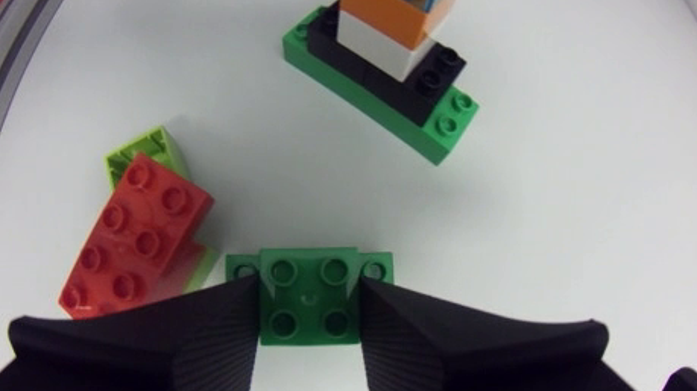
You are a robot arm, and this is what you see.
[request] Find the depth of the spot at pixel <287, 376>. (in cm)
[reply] Roughly 13.0 centimetres from the viewpoint.
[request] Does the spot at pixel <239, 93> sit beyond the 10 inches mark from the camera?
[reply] No
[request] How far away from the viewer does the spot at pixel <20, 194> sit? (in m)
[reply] It's about 0.134 metres away.
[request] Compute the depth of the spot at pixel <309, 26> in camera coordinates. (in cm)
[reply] The camera is 13.5 centimetres from the spot at pixel <309, 26>.
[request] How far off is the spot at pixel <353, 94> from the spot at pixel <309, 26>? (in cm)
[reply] 3.8 centimetres or so.
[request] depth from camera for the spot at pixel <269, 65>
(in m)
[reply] Estimated at 0.169 metres.
